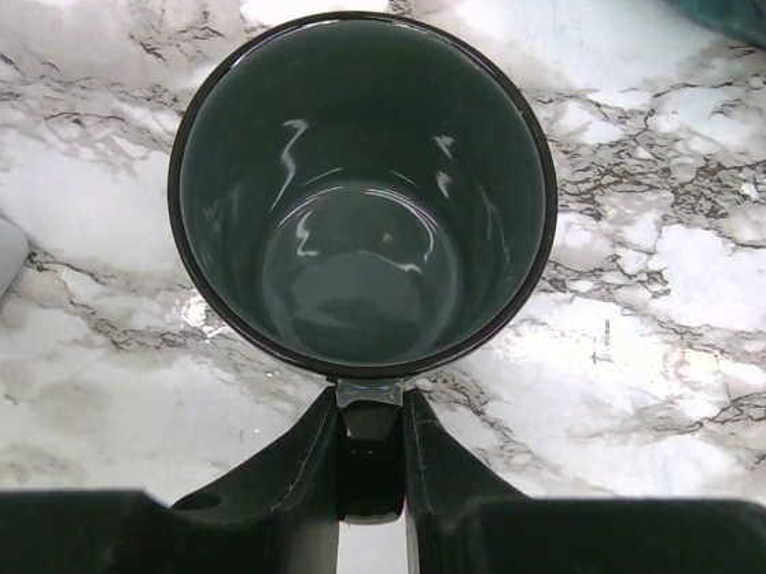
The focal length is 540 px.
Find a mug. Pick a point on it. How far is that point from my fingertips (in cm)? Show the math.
Where the fingertips would meet: pixel (374, 402), depth ~ 14.9 cm
Mug: pixel (361, 176), depth ~ 17.0 cm
Ahead = object depth - fingertip depth = 17.0 - 14.9 = 2.1 cm
Right of the fingertips ~ -0.5 cm
Down from the fingertips ~ -6.9 cm
Total distance = sqrt(ahead**2 + right**2 + down**2) = sqrt(2.1**2 + (-0.5)**2 + (-6.9)**2) = 7.2 cm
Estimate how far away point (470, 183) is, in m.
0.155
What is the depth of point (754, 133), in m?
0.227
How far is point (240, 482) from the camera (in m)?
0.084
